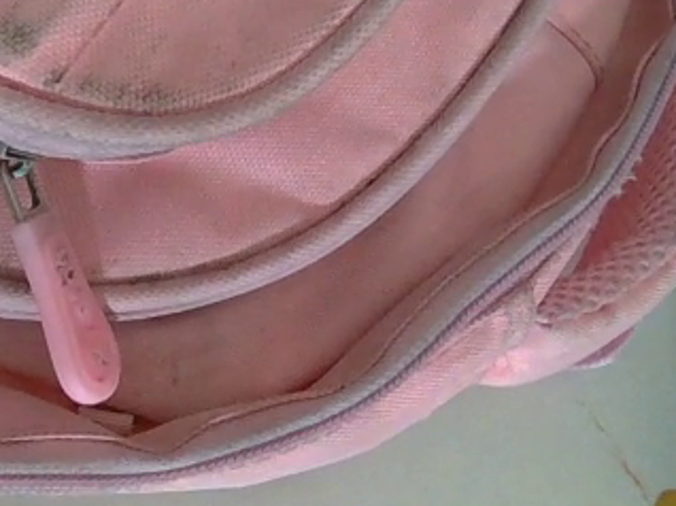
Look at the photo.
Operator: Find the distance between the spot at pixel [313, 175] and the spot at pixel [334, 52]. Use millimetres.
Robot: 24 mm or so.
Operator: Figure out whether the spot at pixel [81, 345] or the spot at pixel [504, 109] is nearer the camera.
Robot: It looks like the spot at pixel [81, 345] is nearer.
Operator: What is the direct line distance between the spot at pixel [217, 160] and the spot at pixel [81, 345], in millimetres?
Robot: That's roughly 38 mm.
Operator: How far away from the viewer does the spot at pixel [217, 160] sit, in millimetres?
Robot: I'd estimate 140 mm.
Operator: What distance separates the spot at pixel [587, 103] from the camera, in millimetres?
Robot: 196 mm or so.
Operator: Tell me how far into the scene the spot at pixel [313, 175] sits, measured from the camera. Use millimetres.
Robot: Approximately 147 mm.
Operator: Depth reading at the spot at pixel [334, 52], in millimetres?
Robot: About 132 mm.
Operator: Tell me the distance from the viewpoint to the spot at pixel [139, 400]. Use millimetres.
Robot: Close to 151 mm.
